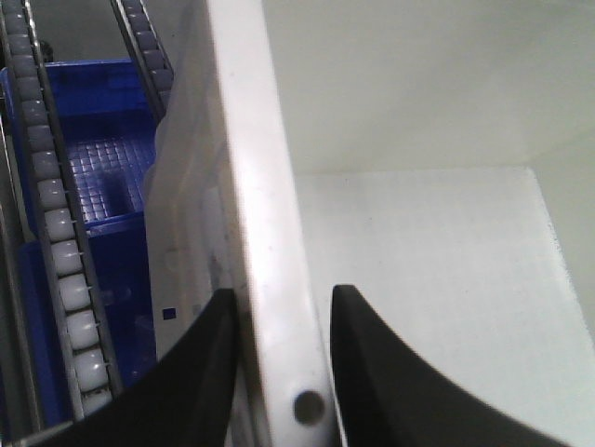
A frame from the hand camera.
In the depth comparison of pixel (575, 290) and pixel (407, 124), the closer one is pixel (407, 124).
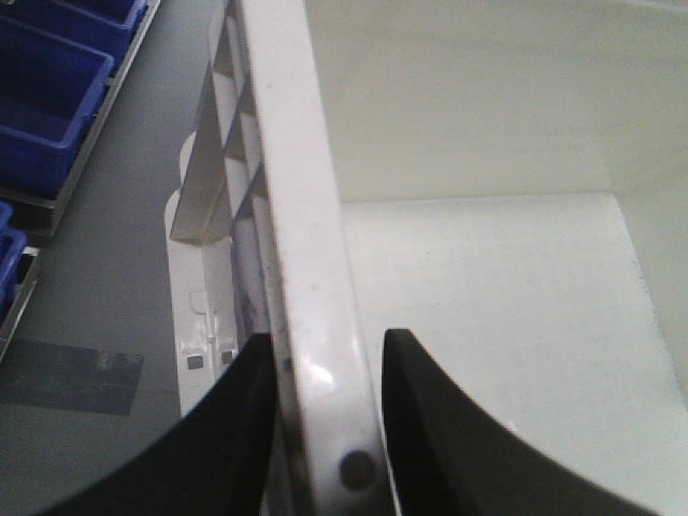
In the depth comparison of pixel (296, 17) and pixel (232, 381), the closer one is pixel (232, 381).
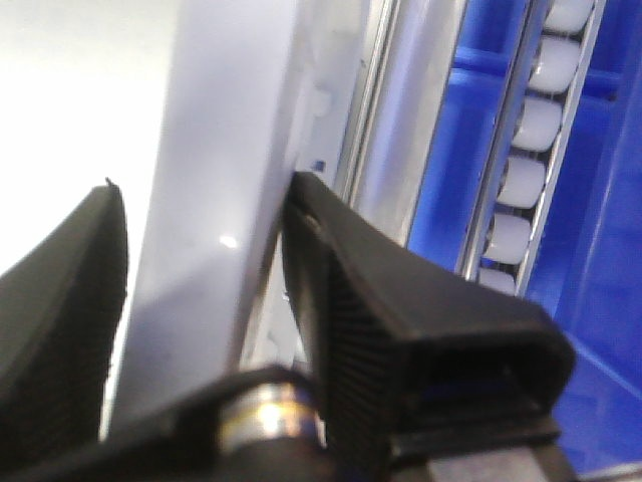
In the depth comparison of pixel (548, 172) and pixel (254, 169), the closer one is pixel (254, 169).
